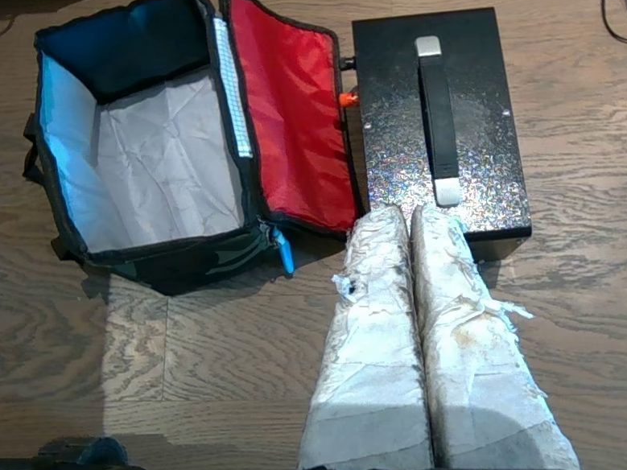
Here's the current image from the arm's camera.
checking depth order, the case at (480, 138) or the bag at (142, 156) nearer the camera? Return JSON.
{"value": "case"}
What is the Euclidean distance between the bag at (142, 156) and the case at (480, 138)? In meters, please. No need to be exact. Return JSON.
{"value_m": 0.45}
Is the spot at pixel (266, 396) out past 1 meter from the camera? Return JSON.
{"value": false}
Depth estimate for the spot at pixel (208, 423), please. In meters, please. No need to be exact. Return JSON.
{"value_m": 0.62}
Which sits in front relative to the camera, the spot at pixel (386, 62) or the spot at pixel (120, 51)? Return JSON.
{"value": "spot at pixel (386, 62)"}
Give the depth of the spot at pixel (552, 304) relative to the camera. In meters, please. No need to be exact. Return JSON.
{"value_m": 0.59}
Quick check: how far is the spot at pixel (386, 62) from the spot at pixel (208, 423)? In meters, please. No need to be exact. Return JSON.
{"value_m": 0.46}
